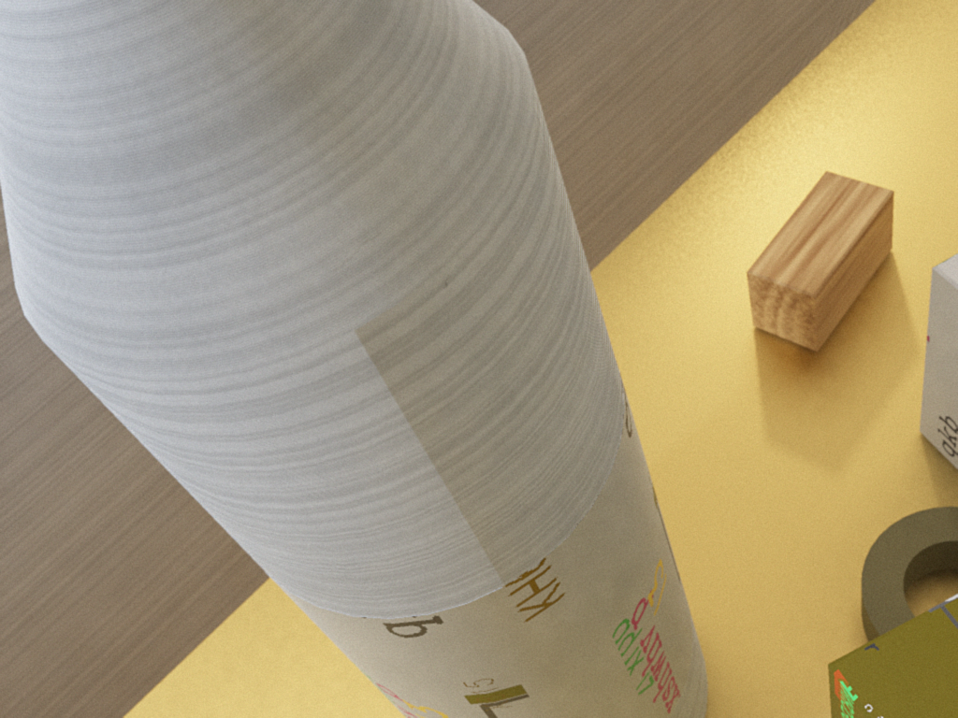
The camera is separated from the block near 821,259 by 0.377 m.
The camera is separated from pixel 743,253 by 0.432 m.
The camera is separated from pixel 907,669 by 0.173 m.
